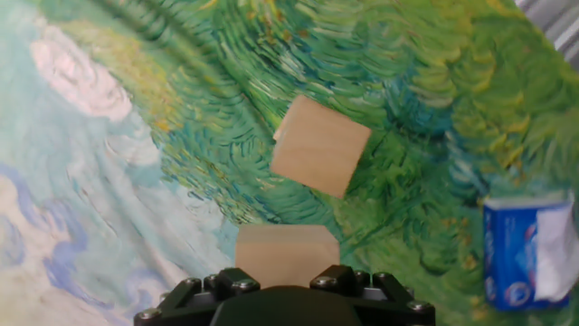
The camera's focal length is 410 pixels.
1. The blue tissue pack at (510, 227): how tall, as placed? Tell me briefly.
I'd say 4.6cm.
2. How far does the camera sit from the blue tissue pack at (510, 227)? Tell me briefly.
51.6cm from the camera.
